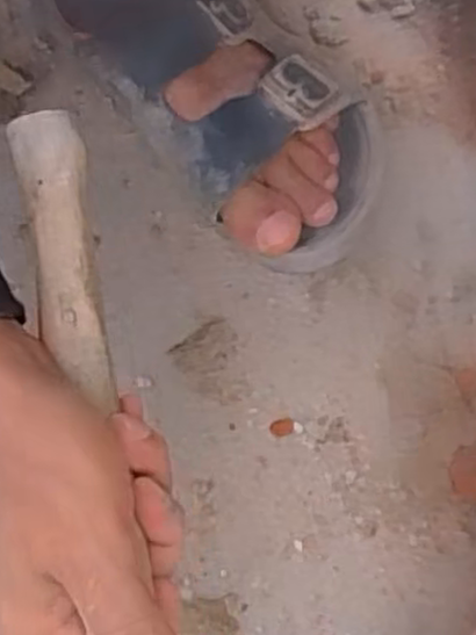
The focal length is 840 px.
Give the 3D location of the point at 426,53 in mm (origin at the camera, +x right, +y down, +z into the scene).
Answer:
(112, -160, 539)

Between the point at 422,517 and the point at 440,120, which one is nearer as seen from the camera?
the point at 422,517

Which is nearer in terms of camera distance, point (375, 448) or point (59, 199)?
point (59, 199)

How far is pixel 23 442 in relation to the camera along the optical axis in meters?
0.233

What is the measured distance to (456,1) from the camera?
1.831ft

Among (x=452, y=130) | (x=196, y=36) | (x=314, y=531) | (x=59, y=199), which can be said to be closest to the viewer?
(x=59, y=199)

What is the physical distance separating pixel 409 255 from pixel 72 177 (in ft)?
0.732

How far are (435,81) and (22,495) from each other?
0.396 meters

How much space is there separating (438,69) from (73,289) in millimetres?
335

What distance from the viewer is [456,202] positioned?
490 millimetres

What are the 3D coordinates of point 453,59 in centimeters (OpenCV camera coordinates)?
(12.8, -15.6, 53.9)

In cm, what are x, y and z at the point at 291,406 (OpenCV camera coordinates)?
(2.5, 4.3, 41.1)

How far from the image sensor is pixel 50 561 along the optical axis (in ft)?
0.760

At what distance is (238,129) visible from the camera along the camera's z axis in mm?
423

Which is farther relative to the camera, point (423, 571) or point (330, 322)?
point (330, 322)

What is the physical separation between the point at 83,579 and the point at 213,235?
247mm

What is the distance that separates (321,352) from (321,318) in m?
0.019

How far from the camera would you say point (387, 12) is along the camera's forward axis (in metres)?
0.545

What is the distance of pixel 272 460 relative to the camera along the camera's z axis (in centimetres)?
39.6

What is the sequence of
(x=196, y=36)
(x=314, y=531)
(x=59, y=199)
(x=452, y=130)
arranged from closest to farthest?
1. (x=59, y=199)
2. (x=314, y=531)
3. (x=196, y=36)
4. (x=452, y=130)

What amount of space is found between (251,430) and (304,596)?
0.078 metres

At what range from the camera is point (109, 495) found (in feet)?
0.773

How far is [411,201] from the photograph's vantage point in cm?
48.3
